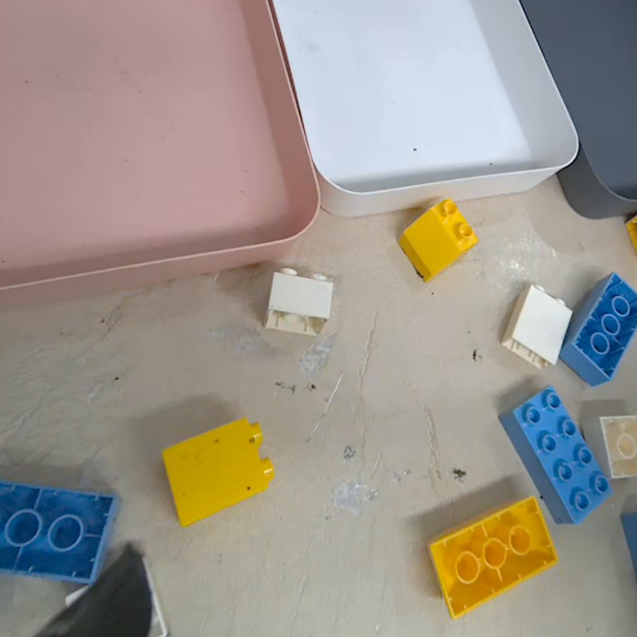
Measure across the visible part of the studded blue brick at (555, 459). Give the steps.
True span ≈ 3.6 cm
Edges: (529, 474), (584, 443)
Span in the image = sqrt((584 - 529)^2 + (474 - 443)^2) = 63 px
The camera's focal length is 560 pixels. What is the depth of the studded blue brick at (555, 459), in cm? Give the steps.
Distance from the camera = focal length * true span / span in the image = 560 * 3.6 / 63 = 32.0 cm
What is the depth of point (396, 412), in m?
0.32
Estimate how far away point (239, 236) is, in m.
0.32
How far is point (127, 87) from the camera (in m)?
0.34
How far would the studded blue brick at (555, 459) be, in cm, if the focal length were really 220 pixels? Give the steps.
Distance from the camera = focal length * true span / span in the image = 220 * 3.6 / 63 = 12.6 cm
